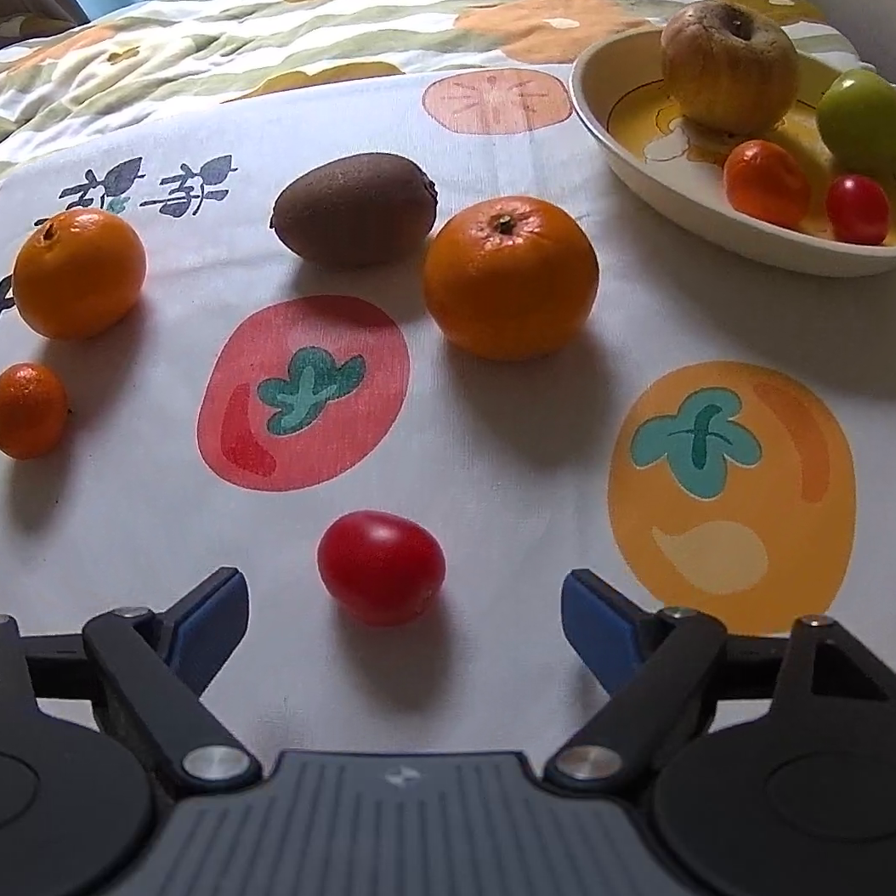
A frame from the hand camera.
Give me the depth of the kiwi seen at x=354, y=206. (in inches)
9.1 in
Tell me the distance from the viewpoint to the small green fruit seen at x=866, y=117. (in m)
0.214 m
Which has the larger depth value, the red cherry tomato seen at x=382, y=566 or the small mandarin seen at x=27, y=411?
the small mandarin
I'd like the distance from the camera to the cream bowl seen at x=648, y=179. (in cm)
21.3 cm
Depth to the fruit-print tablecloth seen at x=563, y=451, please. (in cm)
19.7 cm
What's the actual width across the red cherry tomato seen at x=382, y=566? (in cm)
3.5 cm
